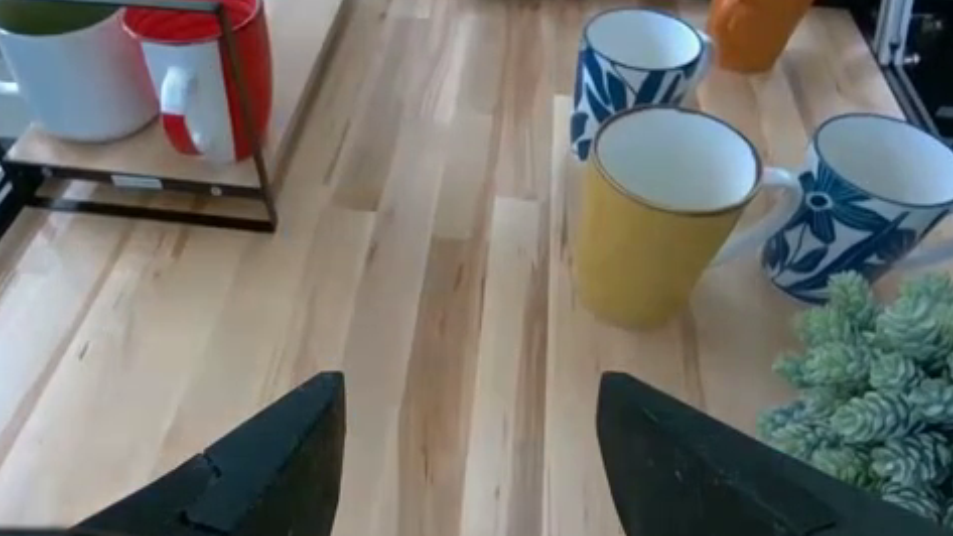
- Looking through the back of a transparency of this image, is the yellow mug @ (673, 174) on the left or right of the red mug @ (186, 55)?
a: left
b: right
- a: left
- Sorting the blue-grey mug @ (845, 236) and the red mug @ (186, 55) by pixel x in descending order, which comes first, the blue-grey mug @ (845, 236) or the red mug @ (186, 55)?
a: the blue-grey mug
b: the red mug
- a: the blue-grey mug
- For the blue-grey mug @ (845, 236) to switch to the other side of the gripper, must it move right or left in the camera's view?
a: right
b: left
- b: left
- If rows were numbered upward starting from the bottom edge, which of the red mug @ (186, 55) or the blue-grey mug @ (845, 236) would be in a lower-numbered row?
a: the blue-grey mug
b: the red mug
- a: the blue-grey mug
